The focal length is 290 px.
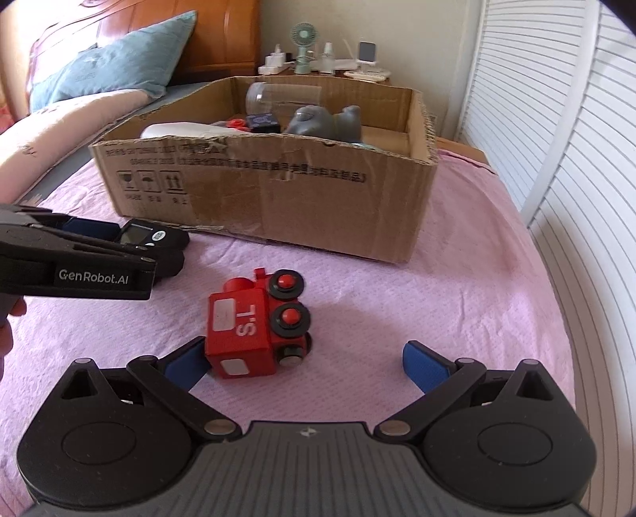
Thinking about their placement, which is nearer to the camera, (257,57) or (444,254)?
(444,254)

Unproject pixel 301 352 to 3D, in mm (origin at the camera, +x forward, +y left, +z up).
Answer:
(136, 3, -37)

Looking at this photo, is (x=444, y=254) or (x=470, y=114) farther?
(x=470, y=114)

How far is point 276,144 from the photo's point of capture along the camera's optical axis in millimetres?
146

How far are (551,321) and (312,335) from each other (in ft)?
0.568

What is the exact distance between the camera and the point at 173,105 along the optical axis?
0.252m

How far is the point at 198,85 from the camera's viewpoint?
0.897 metres

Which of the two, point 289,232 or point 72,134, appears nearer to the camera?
point 289,232

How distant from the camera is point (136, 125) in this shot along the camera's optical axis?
0.214 meters

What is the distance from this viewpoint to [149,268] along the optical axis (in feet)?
0.400

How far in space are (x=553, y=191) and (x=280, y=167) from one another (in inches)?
20.50

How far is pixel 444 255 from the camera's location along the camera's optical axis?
0.203 m

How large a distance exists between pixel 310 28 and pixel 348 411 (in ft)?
3.732

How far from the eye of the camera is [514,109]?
56.6 cm

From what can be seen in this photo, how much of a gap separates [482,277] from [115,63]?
1245 millimetres

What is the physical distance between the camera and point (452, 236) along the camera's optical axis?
0.718ft

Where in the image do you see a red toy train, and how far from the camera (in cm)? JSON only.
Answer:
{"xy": [258, 326], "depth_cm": 13.0}

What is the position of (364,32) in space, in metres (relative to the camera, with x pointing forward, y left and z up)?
(0.875, -0.222, 0.962)
